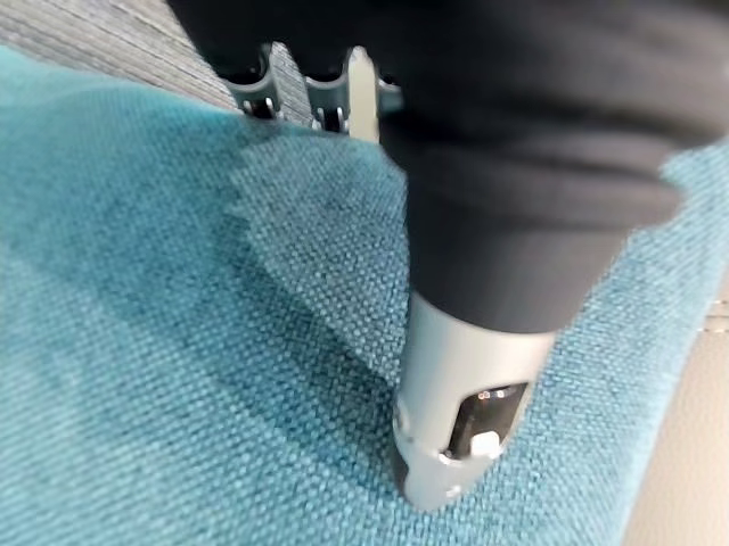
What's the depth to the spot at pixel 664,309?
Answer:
Roughly 4.5 inches
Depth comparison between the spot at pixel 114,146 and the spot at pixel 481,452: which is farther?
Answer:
The spot at pixel 114,146
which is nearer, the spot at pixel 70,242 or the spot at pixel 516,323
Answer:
The spot at pixel 516,323
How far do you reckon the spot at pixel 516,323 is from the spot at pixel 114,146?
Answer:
Roughly 5.8 inches
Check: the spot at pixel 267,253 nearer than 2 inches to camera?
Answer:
No
